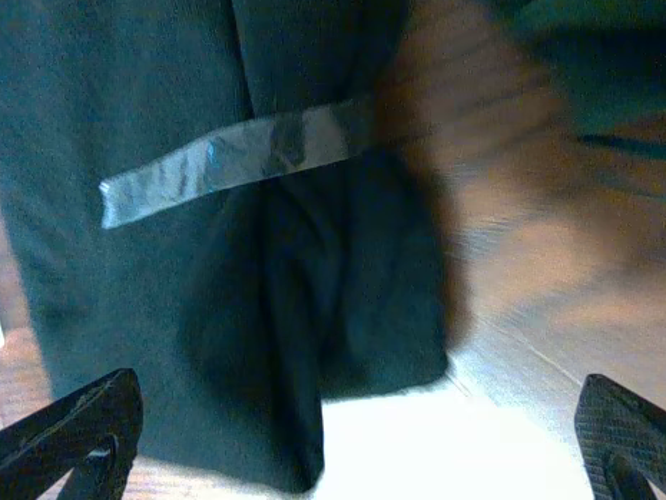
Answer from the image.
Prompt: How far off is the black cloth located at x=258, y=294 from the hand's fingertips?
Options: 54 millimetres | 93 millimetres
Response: 54 millimetres

